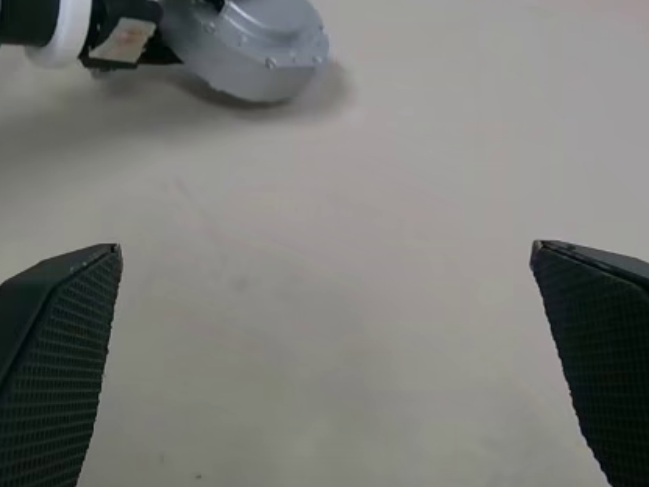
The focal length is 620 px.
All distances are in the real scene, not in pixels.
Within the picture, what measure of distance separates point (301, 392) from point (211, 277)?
0.056 metres

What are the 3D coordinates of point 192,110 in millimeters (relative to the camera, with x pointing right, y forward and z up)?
(-61, 280, 62)

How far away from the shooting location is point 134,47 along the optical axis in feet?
0.868

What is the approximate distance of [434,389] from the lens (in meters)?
0.196

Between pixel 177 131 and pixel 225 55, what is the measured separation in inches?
1.61

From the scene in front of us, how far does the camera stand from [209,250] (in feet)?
0.757

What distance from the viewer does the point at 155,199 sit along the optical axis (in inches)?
9.66

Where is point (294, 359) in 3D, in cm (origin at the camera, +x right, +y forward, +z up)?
(-1.0, 19.8, -3.7)

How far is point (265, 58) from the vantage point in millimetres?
274

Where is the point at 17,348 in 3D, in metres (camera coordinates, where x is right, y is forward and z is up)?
(-0.033, 0.064, -0.012)

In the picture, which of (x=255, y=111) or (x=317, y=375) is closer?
(x=317, y=375)

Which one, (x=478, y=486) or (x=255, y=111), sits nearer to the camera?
(x=478, y=486)

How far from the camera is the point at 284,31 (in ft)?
0.911

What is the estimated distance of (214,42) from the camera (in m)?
0.266

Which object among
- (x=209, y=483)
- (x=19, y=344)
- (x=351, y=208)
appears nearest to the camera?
(x=19, y=344)

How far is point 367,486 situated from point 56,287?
0.125m

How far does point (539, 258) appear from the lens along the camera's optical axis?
105 mm

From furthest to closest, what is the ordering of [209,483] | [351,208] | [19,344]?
[351,208]
[209,483]
[19,344]

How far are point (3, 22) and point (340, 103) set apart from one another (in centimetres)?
15.7

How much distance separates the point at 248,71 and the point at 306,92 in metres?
0.037

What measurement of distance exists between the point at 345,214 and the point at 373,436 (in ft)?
0.317

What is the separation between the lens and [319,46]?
0.982ft
